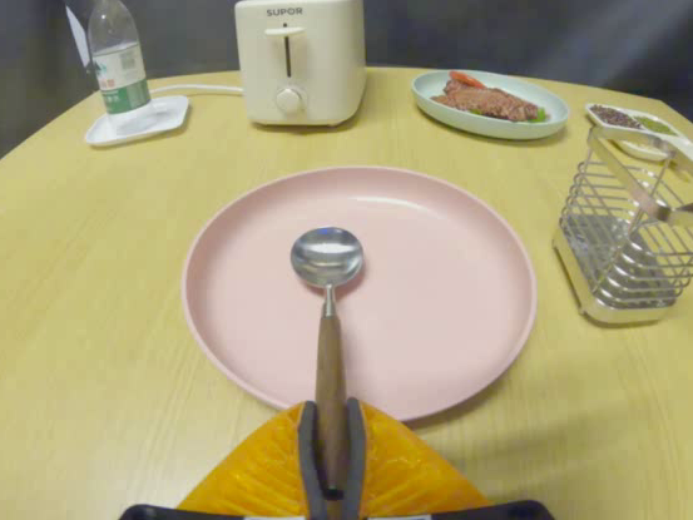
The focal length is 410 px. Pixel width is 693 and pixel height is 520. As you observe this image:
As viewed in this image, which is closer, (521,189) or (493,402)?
(493,402)

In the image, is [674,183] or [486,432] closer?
[486,432]

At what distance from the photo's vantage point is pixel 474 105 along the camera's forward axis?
0.420 metres

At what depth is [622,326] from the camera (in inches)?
8.80

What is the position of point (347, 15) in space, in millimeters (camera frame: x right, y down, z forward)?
(3, -294, 360)

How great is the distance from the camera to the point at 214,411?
0.649 ft

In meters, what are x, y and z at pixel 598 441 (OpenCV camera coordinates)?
(0.134, 0.112, 0.167)

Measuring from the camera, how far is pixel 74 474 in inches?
6.22

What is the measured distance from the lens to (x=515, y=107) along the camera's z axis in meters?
0.394

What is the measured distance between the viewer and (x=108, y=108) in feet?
1.448

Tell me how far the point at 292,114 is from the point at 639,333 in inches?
16.02

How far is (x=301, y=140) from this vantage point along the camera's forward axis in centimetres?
43.3

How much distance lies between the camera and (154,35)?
2.292ft

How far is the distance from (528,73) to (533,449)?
0.818m

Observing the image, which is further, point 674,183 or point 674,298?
point 674,183

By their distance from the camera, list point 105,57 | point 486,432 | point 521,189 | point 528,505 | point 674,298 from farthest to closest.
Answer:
point 105,57 > point 521,189 > point 674,298 > point 486,432 > point 528,505

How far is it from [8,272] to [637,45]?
3.534 feet

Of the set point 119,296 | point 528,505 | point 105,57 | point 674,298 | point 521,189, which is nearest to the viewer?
point 528,505

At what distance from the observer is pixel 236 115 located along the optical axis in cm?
49.8

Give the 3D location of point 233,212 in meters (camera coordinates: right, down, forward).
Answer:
(-0.081, -0.039, 0.284)

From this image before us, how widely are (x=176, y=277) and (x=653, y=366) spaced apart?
1.086ft

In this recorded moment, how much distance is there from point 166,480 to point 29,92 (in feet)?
3.304

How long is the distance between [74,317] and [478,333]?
0.889 ft
